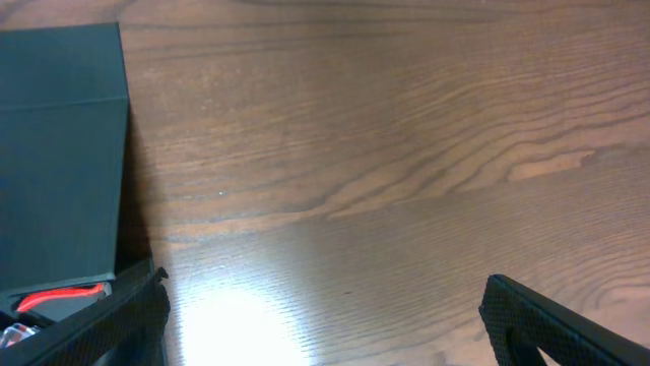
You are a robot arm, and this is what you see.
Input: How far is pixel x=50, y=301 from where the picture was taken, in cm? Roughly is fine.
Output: 33 cm
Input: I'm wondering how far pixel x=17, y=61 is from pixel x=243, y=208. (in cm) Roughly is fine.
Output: 27 cm
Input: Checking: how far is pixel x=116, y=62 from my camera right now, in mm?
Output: 338 mm
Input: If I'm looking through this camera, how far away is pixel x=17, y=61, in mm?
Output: 326 mm
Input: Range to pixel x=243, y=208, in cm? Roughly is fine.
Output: 36 cm
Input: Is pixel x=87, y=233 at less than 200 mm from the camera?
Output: no
